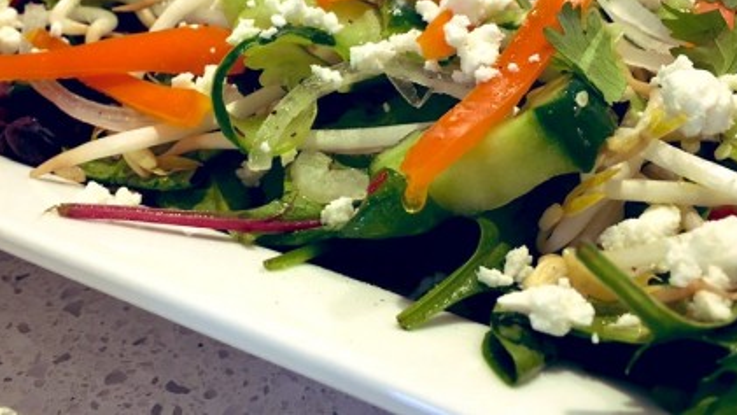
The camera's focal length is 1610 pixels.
distance from the cucumber slice at [529, 149] to the sliced onion at [90, 109]? 10.1 cm
How wide is the sliced onion at [90, 109] from the gripper's point of view? 0.5 cm
The sliced onion at [90, 109] or the cucumber slice at [529, 149]: which one is farther away from the camera? the sliced onion
